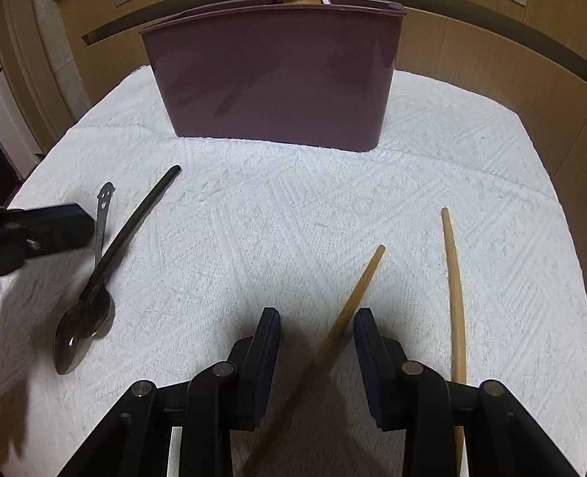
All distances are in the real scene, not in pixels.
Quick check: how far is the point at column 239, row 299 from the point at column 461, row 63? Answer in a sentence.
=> Going straight from the point at column 239, row 299 to the point at column 461, row 63 covers 347 mm.
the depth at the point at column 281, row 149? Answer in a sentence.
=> The camera sees the point at column 281, row 149 at a depth of 198 mm.
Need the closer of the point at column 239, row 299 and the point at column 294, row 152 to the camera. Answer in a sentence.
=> Of the point at column 239, row 299 and the point at column 294, row 152, the camera is closer to the point at column 239, row 299.
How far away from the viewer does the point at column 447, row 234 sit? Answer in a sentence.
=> The camera depth at the point at column 447, row 234 is 146 mm.
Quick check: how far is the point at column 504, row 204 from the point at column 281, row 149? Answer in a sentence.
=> The point at column 504, row 204 and the point at column 281, row 149 are 169 mm apart.
